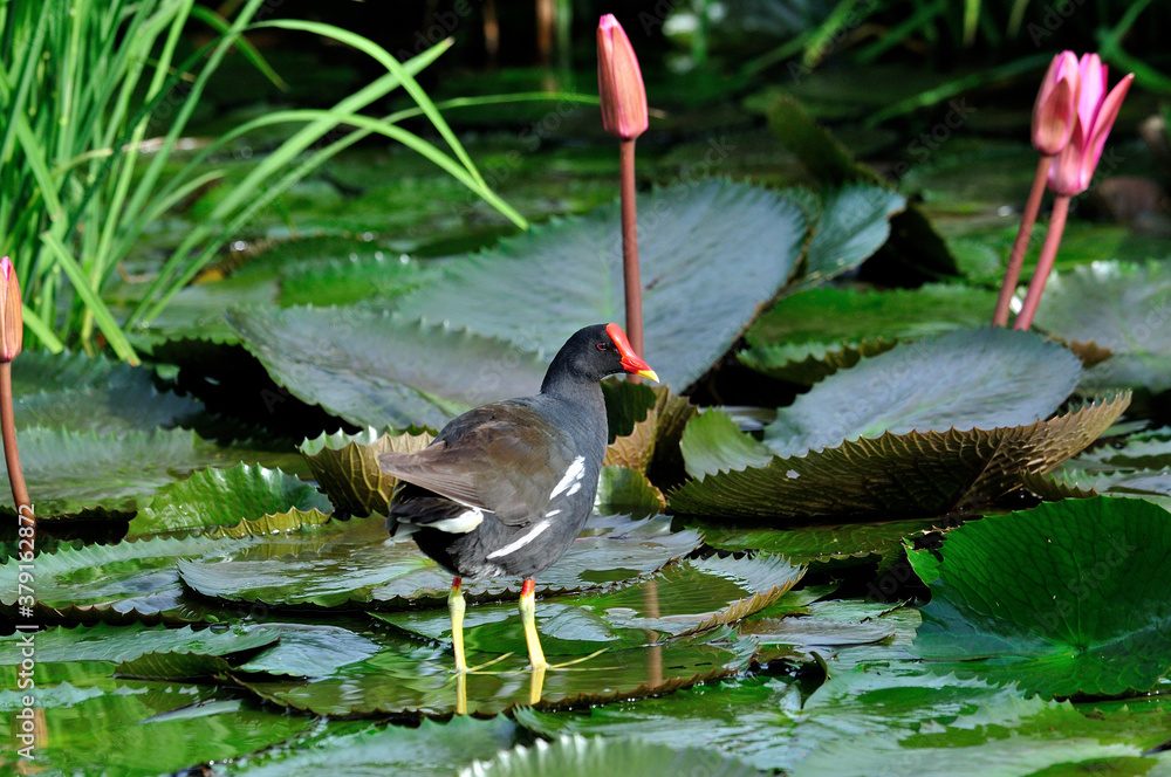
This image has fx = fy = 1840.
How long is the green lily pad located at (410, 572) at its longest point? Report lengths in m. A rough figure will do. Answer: Approximately 0.4 m.
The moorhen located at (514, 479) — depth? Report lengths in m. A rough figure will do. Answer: The moorhen located at (514, 479) sits about 1.3 m away.
